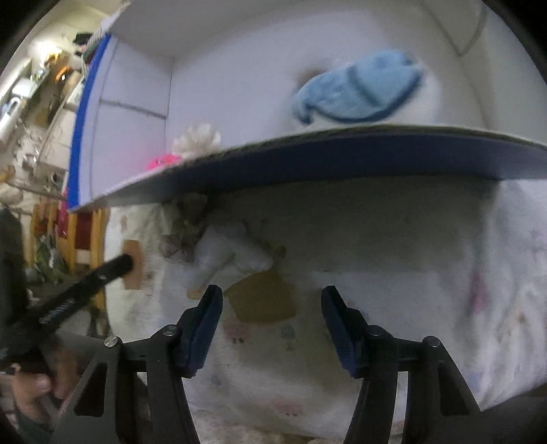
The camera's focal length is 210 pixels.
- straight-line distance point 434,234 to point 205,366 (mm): 201
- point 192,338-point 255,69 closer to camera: point 192,338
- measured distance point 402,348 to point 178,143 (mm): 184
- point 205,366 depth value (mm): 153
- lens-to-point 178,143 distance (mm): 136
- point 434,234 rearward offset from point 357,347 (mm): 32
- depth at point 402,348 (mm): 66
